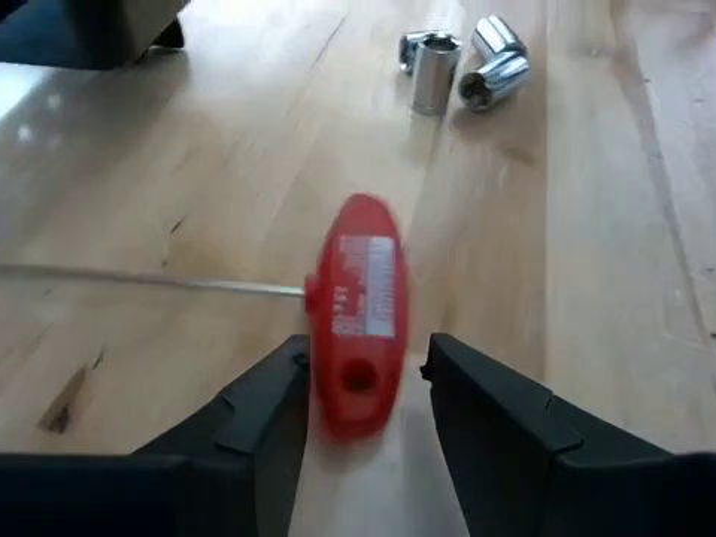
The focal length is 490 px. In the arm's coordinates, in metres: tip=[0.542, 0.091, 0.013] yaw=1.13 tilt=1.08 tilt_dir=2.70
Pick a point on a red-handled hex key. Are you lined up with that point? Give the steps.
Red-handled hex key: at (358, 306)
Going straight down, the gripper lands at: (375, 356)
Gap right in the image ≈ -0.003 m
Gap up in the image ≈ 0.013 m
Image right, in the arm's axes = (cos(yaw), sin(yaw)) = (cos(1.13), sin(1.13)) = (0.427, 0.904)
Image up, in the arm's axes = (-sin(yaw), cos(yaw)) = (-0.904, 0.427)
Move = gap right * image right + gap up * image up = -0.003 * (0.427, 0.904) + 0.013 * (-0.904, 0.427) = (-0.013, 0.003) m
Target = tip + move = (0.542, 0.091) + (-0.013, 0.003) = (0.529, 0.094) m
Length of the move = sqrt((-0.013)^2 + 0.003^2) = 0.013 m
Lined up (within 0.02 m)? 0.013 < 0.02, so yes
